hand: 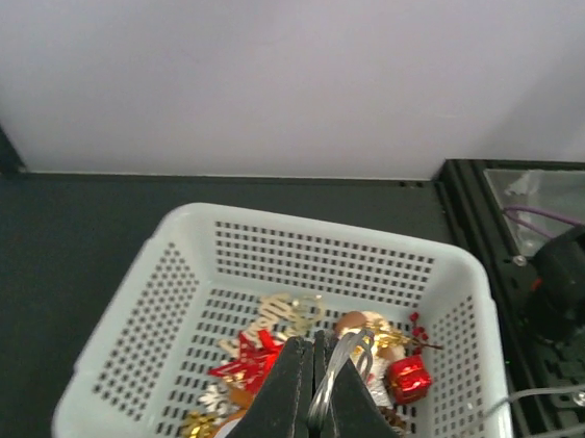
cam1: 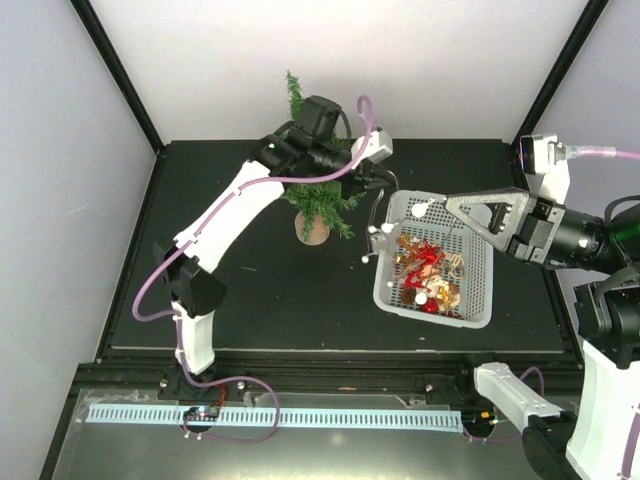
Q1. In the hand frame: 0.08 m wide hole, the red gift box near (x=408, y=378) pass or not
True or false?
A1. true

